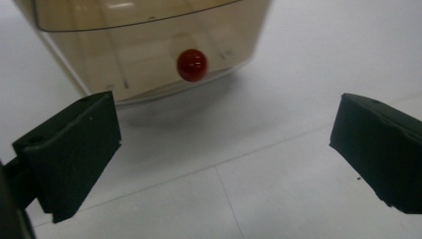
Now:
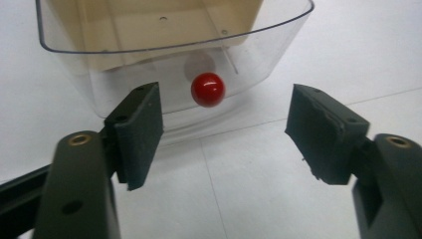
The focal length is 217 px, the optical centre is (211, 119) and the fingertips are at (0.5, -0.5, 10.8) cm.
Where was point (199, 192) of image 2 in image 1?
[222, 226]
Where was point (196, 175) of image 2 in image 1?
[216, 207]
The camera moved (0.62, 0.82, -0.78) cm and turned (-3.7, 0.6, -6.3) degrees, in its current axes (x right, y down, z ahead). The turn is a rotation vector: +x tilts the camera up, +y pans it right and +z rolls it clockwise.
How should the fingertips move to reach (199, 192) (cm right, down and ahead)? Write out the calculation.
In image 1: (222, 226)
Lens distortion: small
Without the rotation = (222, 226) rotated by (3.7, -0.6, 6.3) degrees = (209, 210)
Shift in y = 210 - 192 = 18 px
Pixels from centre = 210 - 119 = 91 px
Depth = (focal length · move down - pixels from centre · move ahead) / shift = (217 · 0.82 - 91 · (-0.78)) / 18 = (177.94 - (-70.98)) / 18 = 248.92 / 18 = 13.8 cm
Right of the camera = (x - centre x) · depth / focal length = (199 - 211) · 13.8 / 217 = -0.8 cm
Down from the camera = (y - centre y) · depth / focal length = (192 - 119) · 13.8 / 217 = 4.6 cm
From the fingertips = (right, down, depth) - fingertips = (-0.8, 4.6, 13.8) - (0.5, -0.5, 10.8) = (-1.3, 5.1, 3.0) cm
Would the fingertips close on that exact spot? no
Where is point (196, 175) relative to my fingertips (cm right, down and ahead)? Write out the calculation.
In image 1: (216, 207)
Lens distortion: small
Without the rotation = (216, 207) rotated by (3.7, -0.6, 6.3) degrees = (205, 191)
Shift in y = 191 - 175 = 16 px
Pixels from centre = 191 - 119 = 72 px
Depth = (focal length · move down - pixels from centre · move ahead) / shift = (217 · 0.82 - 72 · (-0.78)) / 16 = (177.94 - (-56.16)) / 16 = 234.1 / 16 = 14.6 cm
Right of the camera = (x - centre x) · depth / focal length = (196 - 211) · 14.6 / 217 = -1.0 cm
Down from the camera = (y - centre y) · depth / focal length = (175 - 119) · 14.6 / 217 = 3.8 cm
From the fingertips = (right, down, depth) - fingertips = (-1.0, 3.8, 14.6) - (0.5, -0.5, 10.8) = (-1.5, 4.3, 3.8) cm
Would the fingertips close on that exact spot? no
